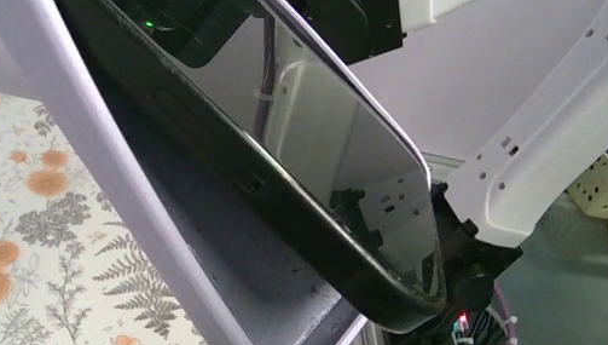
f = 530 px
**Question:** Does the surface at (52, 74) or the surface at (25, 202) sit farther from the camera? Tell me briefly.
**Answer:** Looks like the surface at (25, 202).

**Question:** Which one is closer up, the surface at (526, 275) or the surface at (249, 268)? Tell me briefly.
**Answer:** Looks like the surface at (249, 268).

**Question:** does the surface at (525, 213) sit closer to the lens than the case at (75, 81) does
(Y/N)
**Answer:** N

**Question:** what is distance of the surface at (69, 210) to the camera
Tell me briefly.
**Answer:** About 50.8 centimeters from the camera.

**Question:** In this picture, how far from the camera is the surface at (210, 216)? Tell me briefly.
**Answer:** Around 7.5 centimeters.

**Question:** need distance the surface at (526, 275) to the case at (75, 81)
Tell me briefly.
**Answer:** My estimate is 67.8 centimeters.

